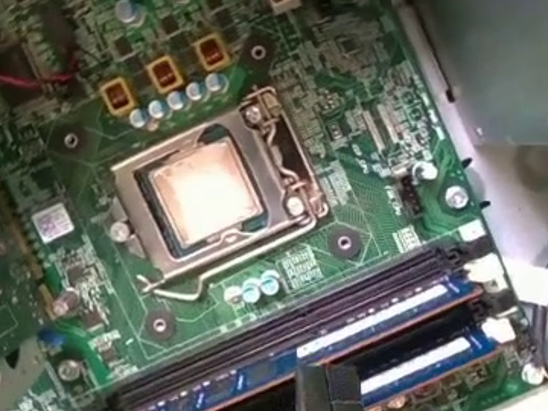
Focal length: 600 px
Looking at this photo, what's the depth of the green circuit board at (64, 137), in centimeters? Depth: 21.9 cm.
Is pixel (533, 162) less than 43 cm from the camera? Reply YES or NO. YES.
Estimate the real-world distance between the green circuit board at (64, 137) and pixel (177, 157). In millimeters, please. Somewhere around 43 mm.
